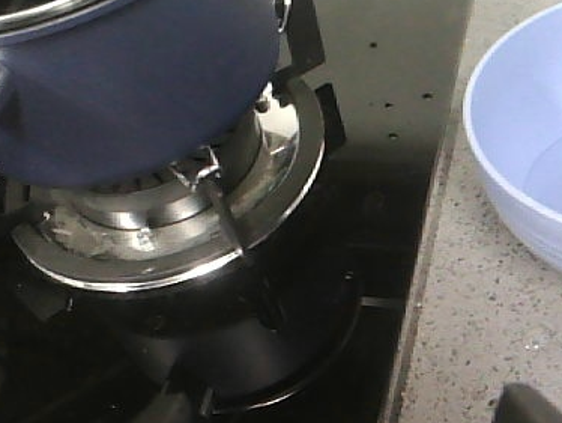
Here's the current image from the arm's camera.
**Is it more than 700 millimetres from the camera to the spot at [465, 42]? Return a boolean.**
false

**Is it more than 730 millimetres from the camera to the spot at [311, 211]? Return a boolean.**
false

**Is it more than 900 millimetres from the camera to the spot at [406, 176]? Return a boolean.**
false

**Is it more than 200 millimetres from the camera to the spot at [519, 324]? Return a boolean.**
true

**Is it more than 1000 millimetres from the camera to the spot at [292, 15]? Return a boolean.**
false

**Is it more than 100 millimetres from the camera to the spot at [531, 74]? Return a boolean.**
true

